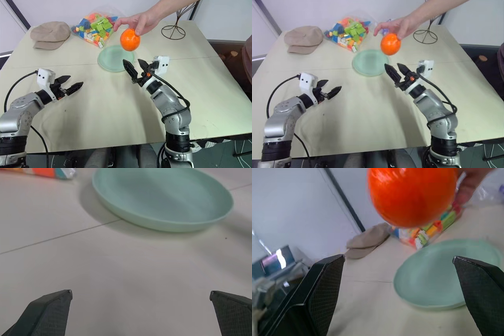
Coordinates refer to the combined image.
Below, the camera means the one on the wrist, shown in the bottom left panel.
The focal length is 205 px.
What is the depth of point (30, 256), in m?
0.197
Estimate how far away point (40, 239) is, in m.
0.215
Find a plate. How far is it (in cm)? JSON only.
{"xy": [162, 193], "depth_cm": 30.7}
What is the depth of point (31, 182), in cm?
29.4
